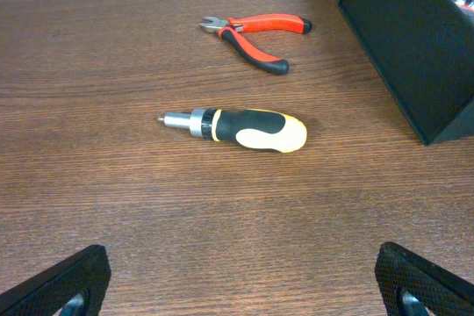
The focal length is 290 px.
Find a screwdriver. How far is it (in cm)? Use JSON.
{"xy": [260, 130], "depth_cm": 19.7}
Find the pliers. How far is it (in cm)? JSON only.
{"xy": [288, 22], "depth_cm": 27.7}
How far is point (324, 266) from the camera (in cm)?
18.0
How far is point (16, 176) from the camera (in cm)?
22.4
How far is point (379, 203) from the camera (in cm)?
19.7
